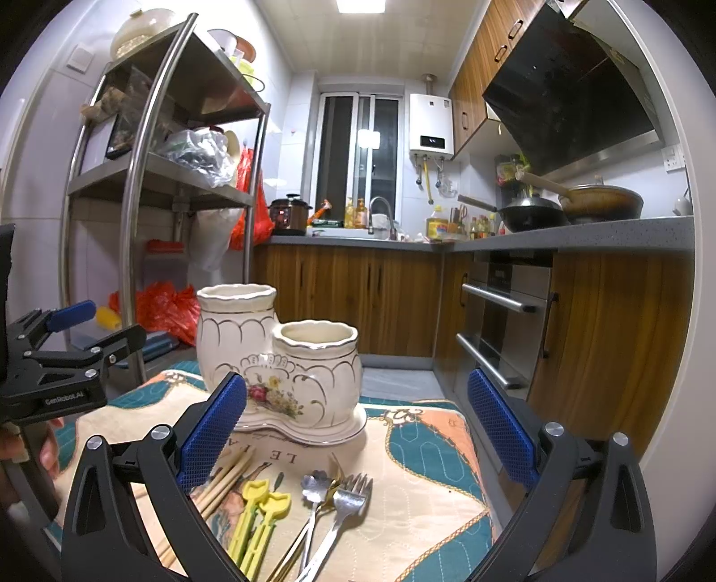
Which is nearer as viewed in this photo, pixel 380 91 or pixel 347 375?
pixel 347 375

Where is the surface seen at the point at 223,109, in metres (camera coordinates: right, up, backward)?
(-0.504, 0.695, -0.764)

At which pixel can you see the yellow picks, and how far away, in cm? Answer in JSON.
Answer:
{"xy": [276, 506], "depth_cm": 16.0}

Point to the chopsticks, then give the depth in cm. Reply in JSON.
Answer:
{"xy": [224, 484], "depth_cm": 17.2}

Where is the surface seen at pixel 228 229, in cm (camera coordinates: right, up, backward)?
(-49.6, 25.2, -95.2)

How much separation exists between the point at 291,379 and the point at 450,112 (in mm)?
2310

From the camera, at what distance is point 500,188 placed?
5.436ft

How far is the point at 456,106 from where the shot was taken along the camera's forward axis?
1.657 m

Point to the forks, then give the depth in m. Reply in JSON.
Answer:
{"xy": [345, 506], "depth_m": 0.157}

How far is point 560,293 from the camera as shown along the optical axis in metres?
0.472

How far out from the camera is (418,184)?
79.95 inches

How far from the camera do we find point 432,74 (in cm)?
177.1

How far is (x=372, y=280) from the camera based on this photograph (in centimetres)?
160.2

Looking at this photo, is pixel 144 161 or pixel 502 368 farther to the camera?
pixel 502 368

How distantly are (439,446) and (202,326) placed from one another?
265 millimetres

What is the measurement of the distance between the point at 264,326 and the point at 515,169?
1.756 m

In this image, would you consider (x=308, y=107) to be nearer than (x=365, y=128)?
Yes

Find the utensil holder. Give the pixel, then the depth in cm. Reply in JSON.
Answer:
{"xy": [287, 372], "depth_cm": 22.7}

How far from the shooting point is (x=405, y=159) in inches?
79.49

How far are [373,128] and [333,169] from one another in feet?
1.718

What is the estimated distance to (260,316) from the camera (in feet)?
0.796
